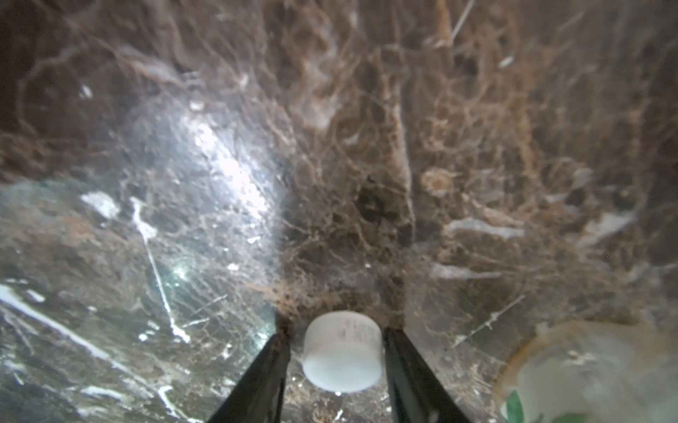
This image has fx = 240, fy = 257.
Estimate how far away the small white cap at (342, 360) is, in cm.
8.9
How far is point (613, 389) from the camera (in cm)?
7.1
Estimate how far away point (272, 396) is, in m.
0.078
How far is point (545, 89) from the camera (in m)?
0.054
